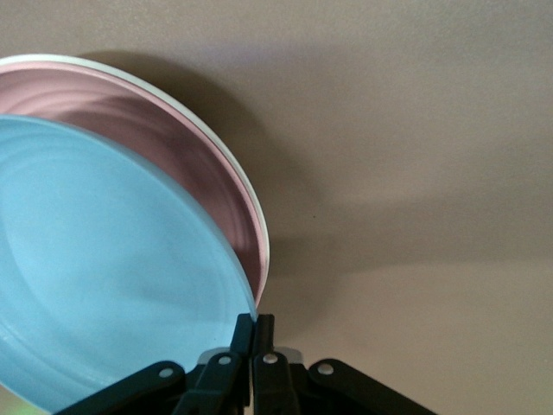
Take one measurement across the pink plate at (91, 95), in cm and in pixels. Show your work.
Real span ~ 13.5 cm
Edges: (19, 56), (268, 240)
Span in pixels = sqrt((268 - 19)**2 + (240 - 56)**2) = 310 px
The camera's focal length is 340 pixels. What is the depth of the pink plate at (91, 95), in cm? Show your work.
Depth = focal length * real span / span in pixels = 340 * 13.5 / 310 = 14.8 cm
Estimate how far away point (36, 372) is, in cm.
19.6
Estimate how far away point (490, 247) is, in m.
0.188
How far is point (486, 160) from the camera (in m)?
0.165
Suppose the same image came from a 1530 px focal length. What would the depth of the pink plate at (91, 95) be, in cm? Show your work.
Depth = focal length * real span / span in pixels = 1530 * 13.5 / 310 = 66.6 cm
